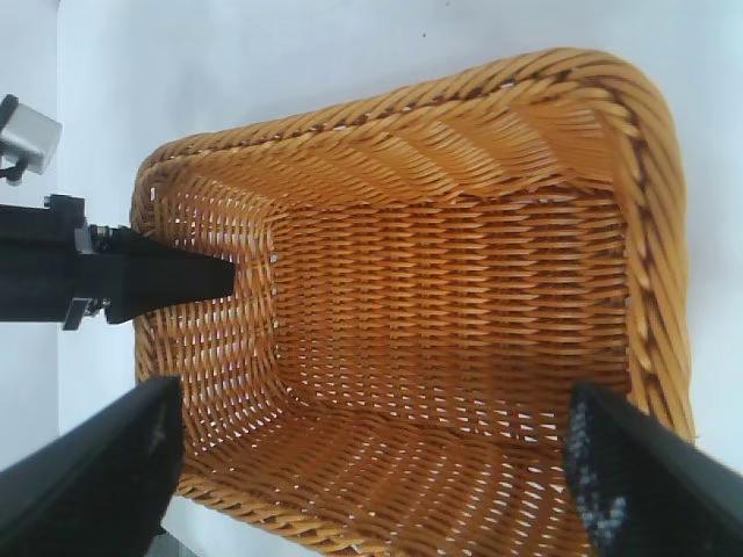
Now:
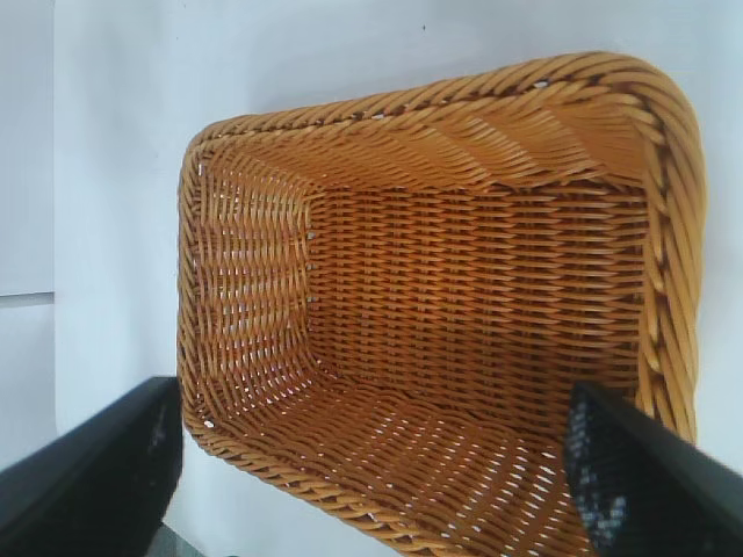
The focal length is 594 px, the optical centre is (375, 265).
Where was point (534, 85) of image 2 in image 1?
[500, 86]
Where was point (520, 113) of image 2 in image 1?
[486, 116]
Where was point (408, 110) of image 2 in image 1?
[370, 119]
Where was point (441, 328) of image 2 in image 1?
[416, 346]
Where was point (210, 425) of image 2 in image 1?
hidden
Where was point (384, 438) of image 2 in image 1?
[363, 464]
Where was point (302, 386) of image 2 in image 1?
[272, 417]
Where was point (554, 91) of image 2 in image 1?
[520, 90]
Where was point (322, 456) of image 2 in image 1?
[297, 488]
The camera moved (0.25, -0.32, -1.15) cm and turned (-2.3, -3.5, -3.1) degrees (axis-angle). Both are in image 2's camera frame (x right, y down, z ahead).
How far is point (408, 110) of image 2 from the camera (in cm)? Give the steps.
Match in image 1: (370, 119)
Lens distortion: small
With the camera's turn undone = (370, 119) rotated by (2.3, 3.5, 3.1) degrees = (415, 94)
Shift in y = 94 - 110 = -16 px
Pixels from centre = 94 - 265 = -171 px
Depth = (focal length * move down - pixels from centre * move ahead) / shift = (594 * (-0.32) - (-171) * (-1.15)) / (-16) = (-190.08 - 196.65) / (-16) = -386.73 / (-16) = 24.2 cm
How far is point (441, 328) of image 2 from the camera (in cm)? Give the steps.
Match in image 1: (416, 346)
Lens distortion: small
With the camera's turn undone = (416, 346) rotated by (2.3, 3.5, 3.1) degrees = (449, 325)
Shift in x = 449 - 441 = 8 px, too small to triangulate
Depth by eye ≈ 32.7 cm
